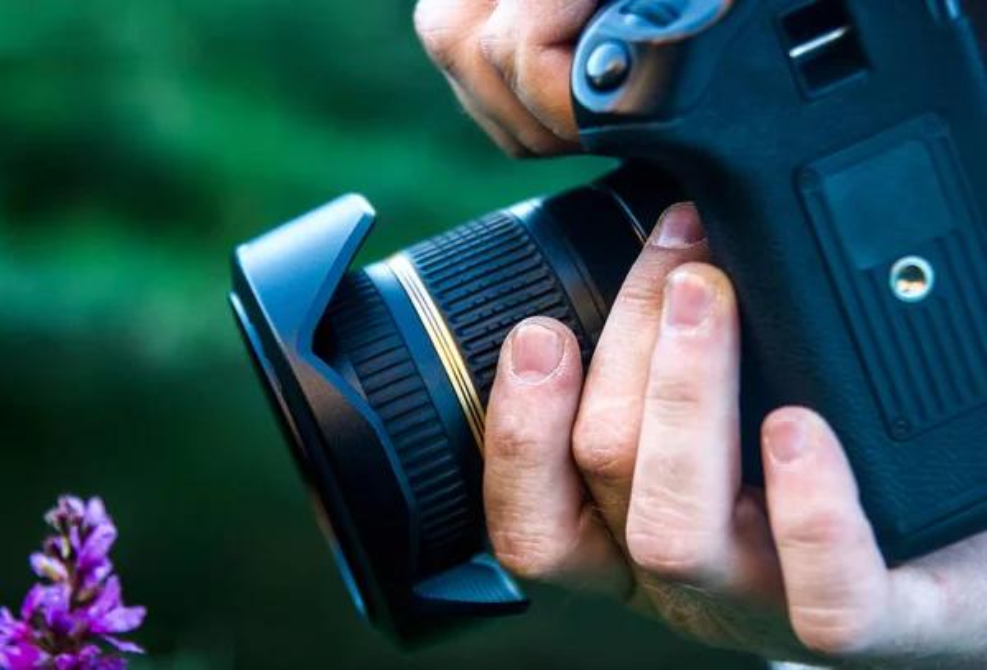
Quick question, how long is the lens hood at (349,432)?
8.5cm
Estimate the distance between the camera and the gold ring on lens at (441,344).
42.8cm
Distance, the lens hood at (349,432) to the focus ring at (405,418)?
1.3cm
